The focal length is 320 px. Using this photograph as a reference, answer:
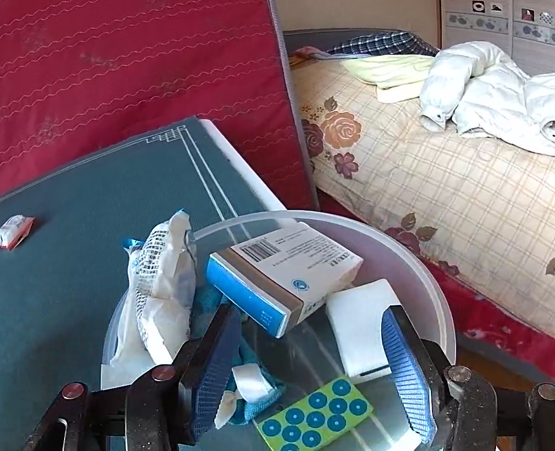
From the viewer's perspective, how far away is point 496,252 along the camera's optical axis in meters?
0.675

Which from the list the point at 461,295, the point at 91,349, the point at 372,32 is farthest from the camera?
the point at 372,32

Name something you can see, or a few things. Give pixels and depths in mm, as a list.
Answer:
- blue-and-white box [279,277]: 198 mm
- bowl [439,306]: 183 mm
- quilted bed [490,207]: 692 mm

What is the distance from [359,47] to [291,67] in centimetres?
28.7

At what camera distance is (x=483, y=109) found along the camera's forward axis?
2.360 ft

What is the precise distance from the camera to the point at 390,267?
23.0cm

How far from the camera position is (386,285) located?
8.08 inches

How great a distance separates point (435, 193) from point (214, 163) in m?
0.614

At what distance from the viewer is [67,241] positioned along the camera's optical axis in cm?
35.3

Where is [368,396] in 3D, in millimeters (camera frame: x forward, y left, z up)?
(173, -54, -106)

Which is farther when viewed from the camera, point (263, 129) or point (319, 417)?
point (263, 129)

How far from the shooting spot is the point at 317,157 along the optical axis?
3.221 ft

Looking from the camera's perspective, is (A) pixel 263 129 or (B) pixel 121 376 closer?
(B) pixel 121 376

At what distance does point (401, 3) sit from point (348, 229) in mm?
2977

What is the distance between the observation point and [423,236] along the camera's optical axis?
819mm

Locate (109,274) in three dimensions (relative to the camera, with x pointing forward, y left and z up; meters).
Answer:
(0.297, 0.174, -0.050)

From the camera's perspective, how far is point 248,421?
0.166 meters

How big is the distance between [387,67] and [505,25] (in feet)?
8.771
